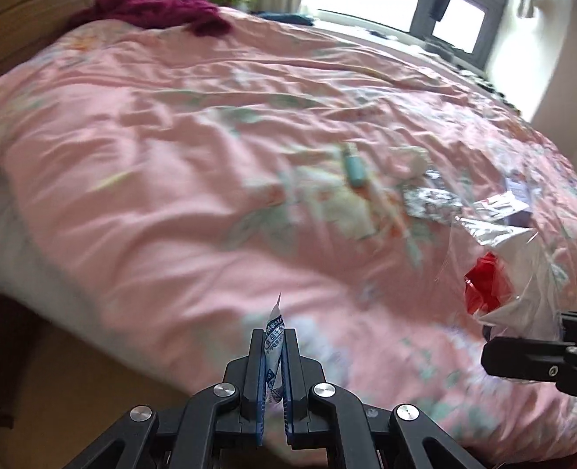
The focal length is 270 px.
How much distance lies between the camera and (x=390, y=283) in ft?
0.81

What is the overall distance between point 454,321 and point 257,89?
0.47m

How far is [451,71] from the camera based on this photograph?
121.9 cm

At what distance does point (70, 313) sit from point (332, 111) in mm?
449

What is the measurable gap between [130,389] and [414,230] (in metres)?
0.73

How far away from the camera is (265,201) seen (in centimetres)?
24.1

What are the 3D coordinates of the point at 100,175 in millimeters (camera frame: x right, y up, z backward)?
(-193, 68, -227)

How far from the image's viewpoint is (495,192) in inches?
13.34

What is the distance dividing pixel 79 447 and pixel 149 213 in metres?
0.74

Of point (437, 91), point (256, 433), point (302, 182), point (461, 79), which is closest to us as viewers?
point (256, 433)

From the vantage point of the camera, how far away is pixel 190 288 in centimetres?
17.9

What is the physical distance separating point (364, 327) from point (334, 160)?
18.8 centimetres

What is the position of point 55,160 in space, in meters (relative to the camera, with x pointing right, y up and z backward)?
(-0.275, 0.101, -0.225)

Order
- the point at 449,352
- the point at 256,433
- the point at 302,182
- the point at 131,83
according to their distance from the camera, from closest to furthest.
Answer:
the point at 256,433, the point at 449,352, the point at 302,182, the point at 131,83

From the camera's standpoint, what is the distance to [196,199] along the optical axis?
23.0 cm

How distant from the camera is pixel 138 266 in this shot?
0.589ft

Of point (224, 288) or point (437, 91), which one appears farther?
point (437, 91)

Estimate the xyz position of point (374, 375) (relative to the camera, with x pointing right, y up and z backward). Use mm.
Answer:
(66, -104, -175)

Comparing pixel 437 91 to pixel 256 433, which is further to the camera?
pixel 437 91

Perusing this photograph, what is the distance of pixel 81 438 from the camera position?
396 mm

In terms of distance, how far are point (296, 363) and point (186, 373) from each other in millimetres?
116

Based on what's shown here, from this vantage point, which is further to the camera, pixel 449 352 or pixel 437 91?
pixel 437 91

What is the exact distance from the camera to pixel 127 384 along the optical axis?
53.6cm
